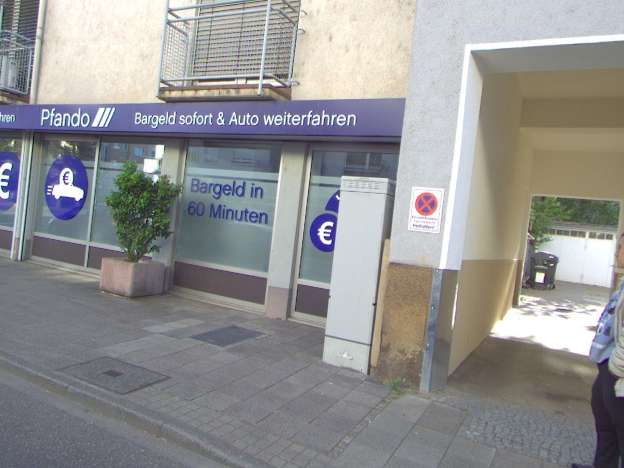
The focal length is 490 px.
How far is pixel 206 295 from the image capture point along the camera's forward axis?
24.8 feet

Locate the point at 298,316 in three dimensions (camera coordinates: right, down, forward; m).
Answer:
(-0.19, 1.11, 6.89)

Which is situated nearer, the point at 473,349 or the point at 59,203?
the point at 473,349

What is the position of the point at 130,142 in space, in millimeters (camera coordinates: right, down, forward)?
(-3545, -1724, 9538)

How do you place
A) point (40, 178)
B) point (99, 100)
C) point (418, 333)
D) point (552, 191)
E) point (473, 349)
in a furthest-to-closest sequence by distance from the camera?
1. point (552, 191)
2. point (40, 178)
3. point (99, 100)
4. point (473, 349)
5. point (418, 333)

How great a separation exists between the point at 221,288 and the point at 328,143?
2.67m

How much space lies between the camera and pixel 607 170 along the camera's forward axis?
512 inches

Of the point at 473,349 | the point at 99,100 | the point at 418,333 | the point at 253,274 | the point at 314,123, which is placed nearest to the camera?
the point at 418,333

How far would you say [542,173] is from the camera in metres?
13.7

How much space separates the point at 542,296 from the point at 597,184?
5554mm

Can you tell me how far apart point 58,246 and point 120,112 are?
3060 millimetres

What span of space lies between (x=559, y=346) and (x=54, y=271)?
881 cm

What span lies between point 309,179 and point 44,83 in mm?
6077

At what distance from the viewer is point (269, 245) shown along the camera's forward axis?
7.20 metres

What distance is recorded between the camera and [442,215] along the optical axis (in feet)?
15.1

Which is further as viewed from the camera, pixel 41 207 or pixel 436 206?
pixel 41 207

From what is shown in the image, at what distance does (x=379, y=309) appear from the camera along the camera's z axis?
4843 mm

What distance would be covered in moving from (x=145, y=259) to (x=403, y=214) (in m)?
4.94

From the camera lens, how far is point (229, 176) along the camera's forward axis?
7.56m

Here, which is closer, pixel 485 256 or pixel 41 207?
pixel 485 256

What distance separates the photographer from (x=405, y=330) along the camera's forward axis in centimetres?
466

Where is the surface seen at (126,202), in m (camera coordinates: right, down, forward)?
(-2.66, -0.43, 7.00)

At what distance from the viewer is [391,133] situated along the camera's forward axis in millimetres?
5794
